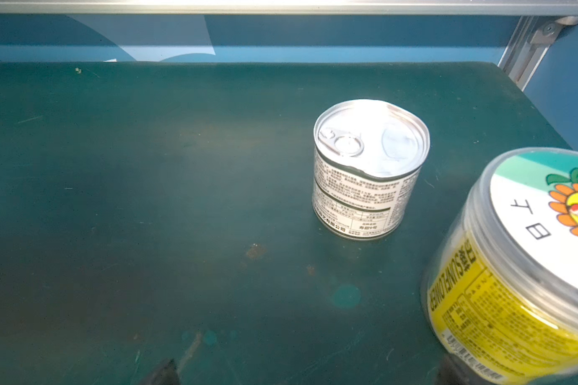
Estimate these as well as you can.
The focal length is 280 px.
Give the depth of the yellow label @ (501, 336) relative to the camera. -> 138 millimetres
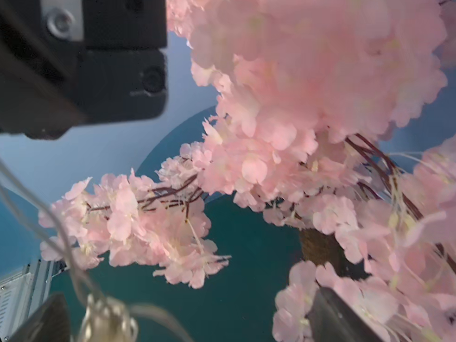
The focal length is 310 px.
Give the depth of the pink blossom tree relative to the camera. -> 162 millimetres
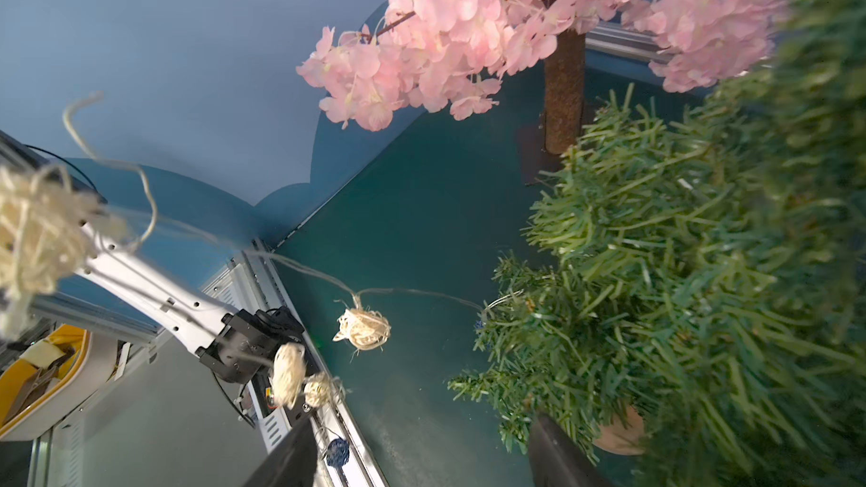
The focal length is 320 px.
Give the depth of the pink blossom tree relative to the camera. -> 245 millimetres
